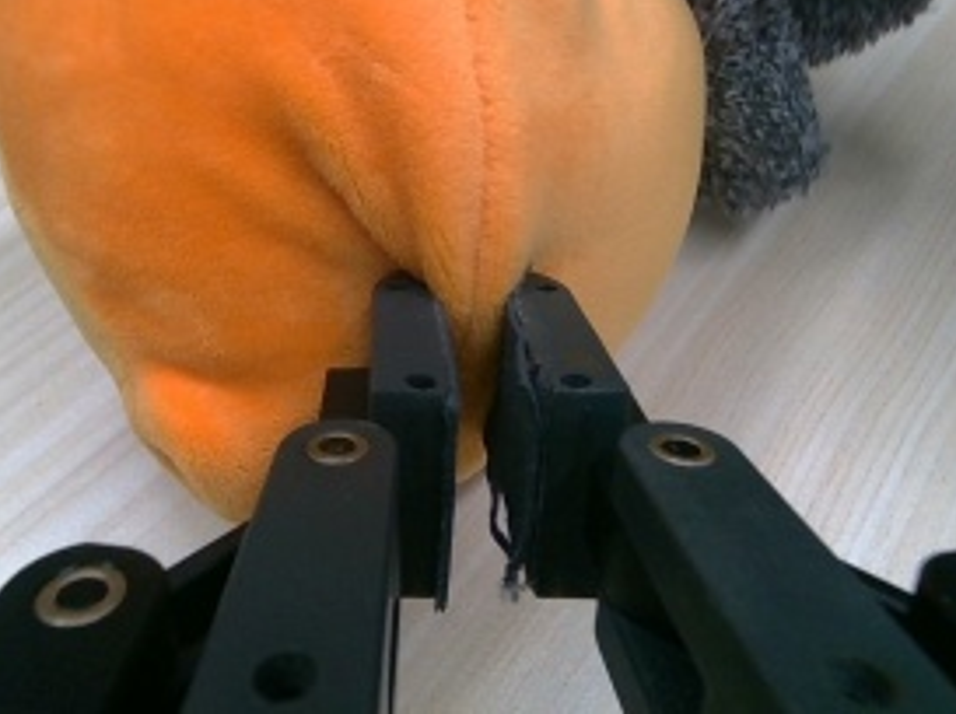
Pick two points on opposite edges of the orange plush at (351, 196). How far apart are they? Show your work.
Actual size ≈ 9.6 cm
Endpoints: (12, 196), (691, 196)
Apparent size = 691 - 12 = 679 px
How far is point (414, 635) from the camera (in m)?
0.143
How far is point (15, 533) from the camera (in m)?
0.154
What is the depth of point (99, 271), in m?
0.094
